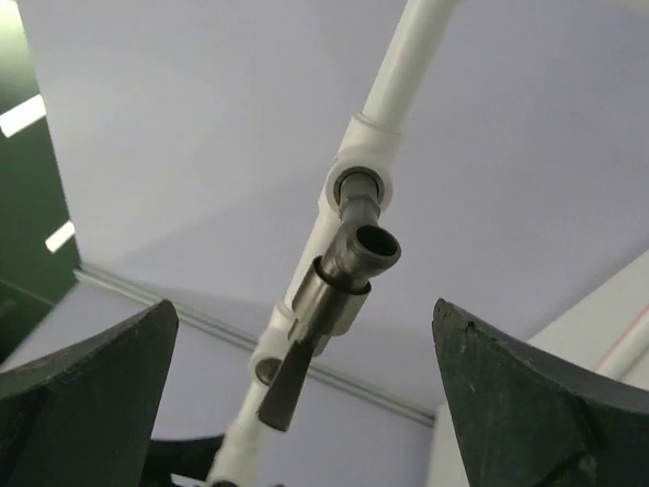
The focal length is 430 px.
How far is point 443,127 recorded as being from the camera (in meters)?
0.544

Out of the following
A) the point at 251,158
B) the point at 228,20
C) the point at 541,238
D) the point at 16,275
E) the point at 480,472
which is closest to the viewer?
the point at 480,472

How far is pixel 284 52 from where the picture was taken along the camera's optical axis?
0.537m

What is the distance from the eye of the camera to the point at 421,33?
0.230 m

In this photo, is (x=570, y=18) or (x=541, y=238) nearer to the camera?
(x=570, y=18)

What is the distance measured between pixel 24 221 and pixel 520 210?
1659 mm

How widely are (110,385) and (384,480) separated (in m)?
0.981

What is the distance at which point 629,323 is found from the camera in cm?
52.5

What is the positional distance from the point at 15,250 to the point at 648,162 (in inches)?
79.64

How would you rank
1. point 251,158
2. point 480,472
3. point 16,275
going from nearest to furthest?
point 480,472 → point 251,158 → point 16,275

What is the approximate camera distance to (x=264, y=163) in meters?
0.664

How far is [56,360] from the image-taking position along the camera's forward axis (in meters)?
0.090

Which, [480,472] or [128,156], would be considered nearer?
[480,472]

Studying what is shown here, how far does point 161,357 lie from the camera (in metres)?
0.132

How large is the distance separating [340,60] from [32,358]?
843mm

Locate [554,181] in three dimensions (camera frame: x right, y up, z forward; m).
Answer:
(0.289, 0.078, 0.545)

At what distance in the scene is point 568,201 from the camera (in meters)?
0.556

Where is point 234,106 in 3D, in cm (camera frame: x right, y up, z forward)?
(-12.9, 19.4, 61.1)

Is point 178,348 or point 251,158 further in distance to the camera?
point 178,348

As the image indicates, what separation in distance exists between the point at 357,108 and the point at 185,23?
0.244 m

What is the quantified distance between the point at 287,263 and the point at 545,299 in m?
0.439

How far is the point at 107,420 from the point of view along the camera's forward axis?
95 mm

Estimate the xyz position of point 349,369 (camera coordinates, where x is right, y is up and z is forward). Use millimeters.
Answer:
(58, -297, 1009)
